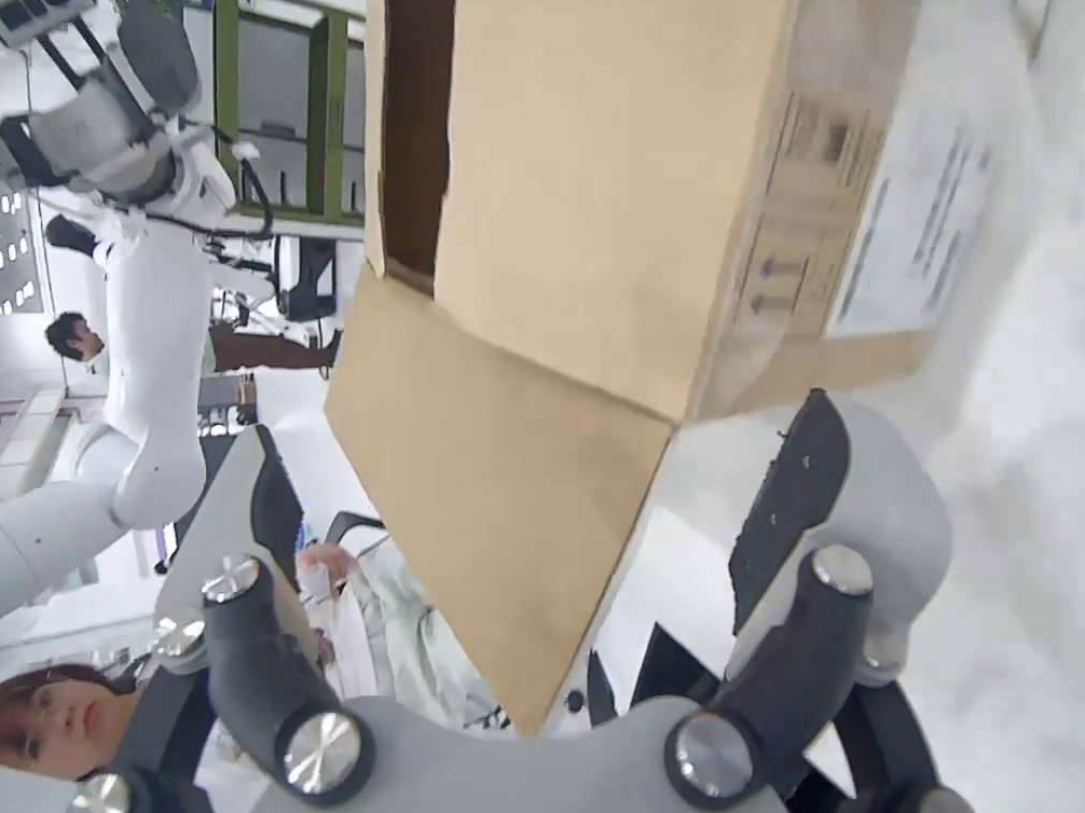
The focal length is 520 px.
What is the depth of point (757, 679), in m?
0.065
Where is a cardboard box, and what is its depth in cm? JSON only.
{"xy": [648, 195], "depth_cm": 13.3}
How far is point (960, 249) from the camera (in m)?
0.199
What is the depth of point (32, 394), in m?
5.420
